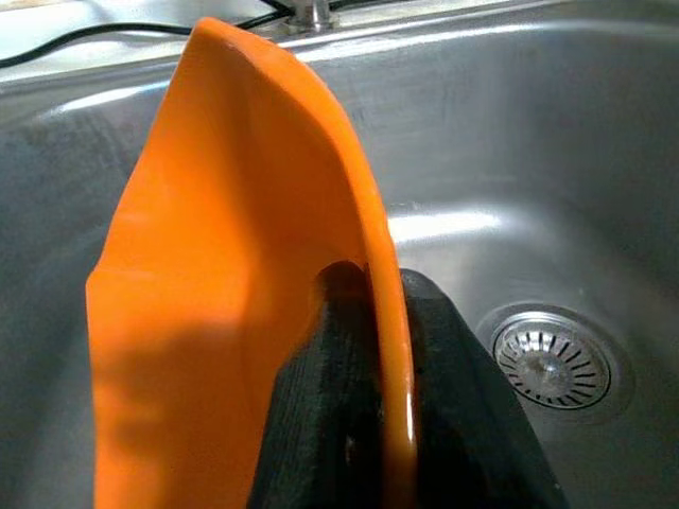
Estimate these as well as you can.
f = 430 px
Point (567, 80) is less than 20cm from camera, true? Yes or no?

no

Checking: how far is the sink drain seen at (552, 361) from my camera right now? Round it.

approximately 33cm

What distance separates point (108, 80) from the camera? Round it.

approximately 30cm

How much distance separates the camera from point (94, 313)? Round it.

approximately 19cm

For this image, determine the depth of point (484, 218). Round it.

approximately 41cm

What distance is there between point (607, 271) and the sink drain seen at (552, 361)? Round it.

approximately 9cm

